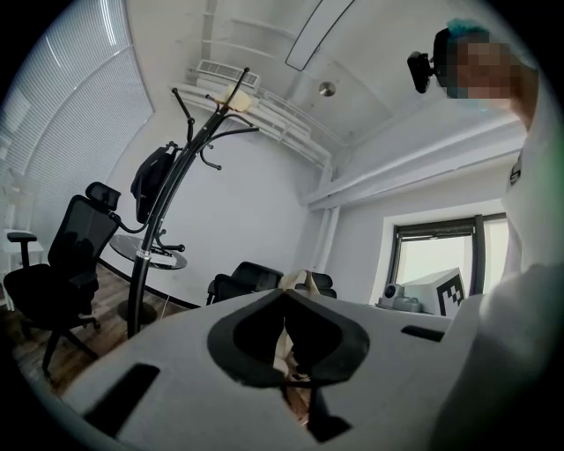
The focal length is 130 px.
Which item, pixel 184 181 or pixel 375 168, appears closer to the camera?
pixel 375 168

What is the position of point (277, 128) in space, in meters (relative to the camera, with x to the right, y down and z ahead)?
(-0.071, -1.391, 1.691)

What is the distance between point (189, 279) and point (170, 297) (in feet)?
1.343

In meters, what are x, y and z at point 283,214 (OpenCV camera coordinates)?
(0.019, -0.138, 2.001)

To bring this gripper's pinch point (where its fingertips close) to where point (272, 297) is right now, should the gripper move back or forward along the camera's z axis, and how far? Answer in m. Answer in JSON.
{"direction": "back", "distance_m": 0.021}

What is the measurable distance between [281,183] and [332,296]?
1.702 m

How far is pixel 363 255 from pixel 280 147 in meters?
2.079

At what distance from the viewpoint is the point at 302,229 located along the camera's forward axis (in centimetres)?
208.2

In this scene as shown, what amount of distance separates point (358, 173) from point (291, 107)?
1456 mm

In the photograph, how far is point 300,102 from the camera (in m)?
1.561

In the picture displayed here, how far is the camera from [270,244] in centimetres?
187.4

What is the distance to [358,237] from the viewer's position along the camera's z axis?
1.420 meters

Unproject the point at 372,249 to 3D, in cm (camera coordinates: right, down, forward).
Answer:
(94.5, 27.4, 122.5)

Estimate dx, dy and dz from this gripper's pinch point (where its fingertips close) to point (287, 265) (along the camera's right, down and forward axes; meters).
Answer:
(0.077, 0.575, 1.820)

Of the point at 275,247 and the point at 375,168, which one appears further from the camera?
the point at 275,247

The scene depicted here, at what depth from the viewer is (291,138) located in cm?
182.1

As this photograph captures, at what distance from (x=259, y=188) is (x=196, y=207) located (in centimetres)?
91.4

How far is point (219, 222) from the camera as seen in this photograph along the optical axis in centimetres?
167.7

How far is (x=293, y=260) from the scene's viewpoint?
6.443 feet

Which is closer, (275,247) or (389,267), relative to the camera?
(389,267)

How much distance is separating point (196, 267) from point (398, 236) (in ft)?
8.160

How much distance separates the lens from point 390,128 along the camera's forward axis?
1.295m

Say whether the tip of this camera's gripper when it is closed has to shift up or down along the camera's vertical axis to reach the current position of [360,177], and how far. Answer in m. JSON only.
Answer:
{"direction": "up", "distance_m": 0.497}

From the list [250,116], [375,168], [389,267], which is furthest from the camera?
[250,116]

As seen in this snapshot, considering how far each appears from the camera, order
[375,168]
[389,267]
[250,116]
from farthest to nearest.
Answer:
[250,116], [389,267], [375,168]

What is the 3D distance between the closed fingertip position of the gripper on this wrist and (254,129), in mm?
494

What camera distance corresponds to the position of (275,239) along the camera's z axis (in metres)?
1.913
